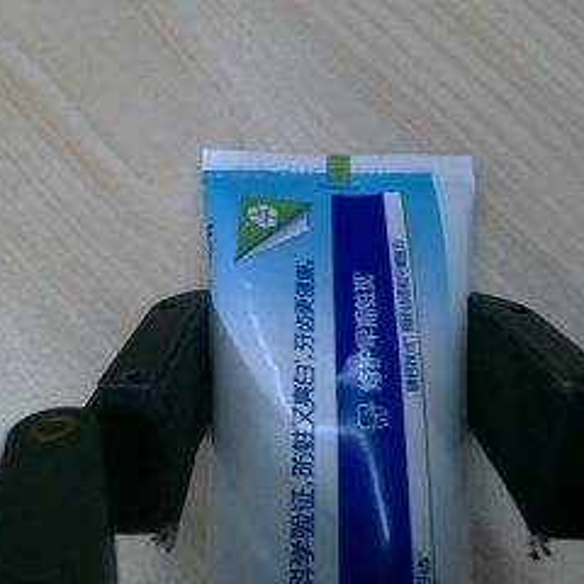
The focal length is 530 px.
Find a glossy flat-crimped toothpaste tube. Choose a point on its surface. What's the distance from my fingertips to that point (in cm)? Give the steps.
Where the fingertips would meet: pixel (325, 322), depth ≈ 11.2 cm
Glossy flat-crimped toothpaste tube: pixel (339, 229), depth ≈ 10.5 cm
Forward = object depth − fingertip depth = 10.5 − 11.2 = -0.7 cm
Right of the fingertips ≈ 0.2 cm
Down from the fingertips ≈ -1.9 cm
Distance = √(forward² + right² + down²) = √((-0.7)² + 0.2² + (-1.9)²) = 2.0 cm
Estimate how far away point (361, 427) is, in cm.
8.8
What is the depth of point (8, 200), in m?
0.121
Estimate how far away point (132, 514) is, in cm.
6.9
